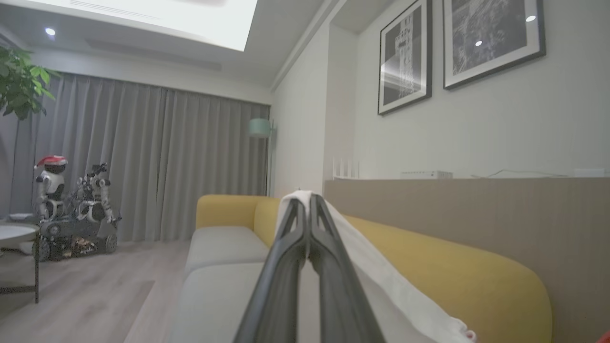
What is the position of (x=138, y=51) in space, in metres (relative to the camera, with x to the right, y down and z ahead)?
(-2.122, -1.659, 2.868)

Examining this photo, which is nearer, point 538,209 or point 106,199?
point 538,209

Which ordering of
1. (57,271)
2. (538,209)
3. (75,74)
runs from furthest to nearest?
(75,74)
(57,271)
(538,209)

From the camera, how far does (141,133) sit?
9.897 feet

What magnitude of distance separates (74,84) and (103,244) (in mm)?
2062

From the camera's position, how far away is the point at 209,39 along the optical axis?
2.56 metres

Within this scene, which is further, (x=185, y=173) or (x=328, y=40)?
(x=185, y=173)

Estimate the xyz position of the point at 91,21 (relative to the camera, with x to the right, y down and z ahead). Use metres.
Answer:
(-2.235, -1.680, 2.285)

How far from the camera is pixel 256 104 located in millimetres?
3610

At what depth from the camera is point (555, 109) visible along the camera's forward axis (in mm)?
763

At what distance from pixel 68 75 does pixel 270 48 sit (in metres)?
2.56

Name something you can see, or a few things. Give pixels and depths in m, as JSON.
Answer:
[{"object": "brown wall panel", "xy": [476, 214], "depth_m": 0.758}]

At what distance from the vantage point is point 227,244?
175.8 centimetres

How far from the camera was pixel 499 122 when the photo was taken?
935 mm

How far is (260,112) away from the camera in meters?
3.65

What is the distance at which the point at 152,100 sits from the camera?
308.3 centimetres

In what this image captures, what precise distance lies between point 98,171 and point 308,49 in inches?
104.38

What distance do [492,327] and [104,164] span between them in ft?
11.25
